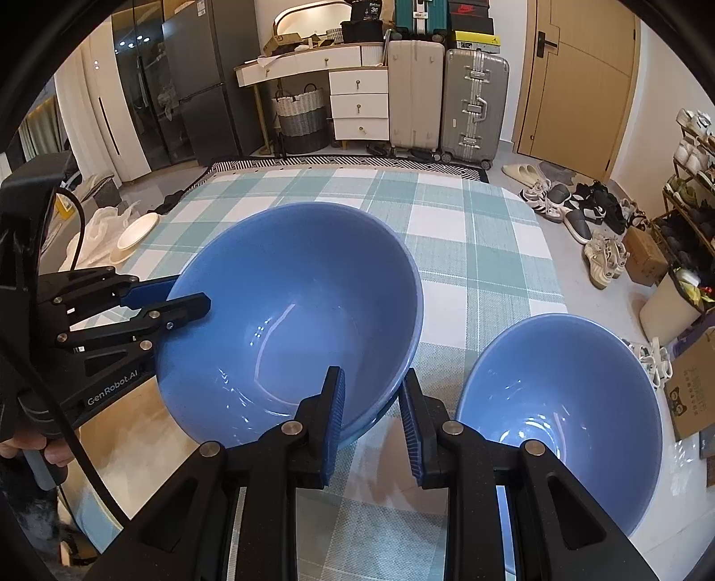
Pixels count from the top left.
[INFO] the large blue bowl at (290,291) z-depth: 23.0 cm
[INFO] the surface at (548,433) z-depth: 18.9 cm
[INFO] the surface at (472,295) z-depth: 30.9 cm
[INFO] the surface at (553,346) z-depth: 18.3 cm
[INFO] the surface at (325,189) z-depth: 47.2 cm
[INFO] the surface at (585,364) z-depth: 17.9 cm
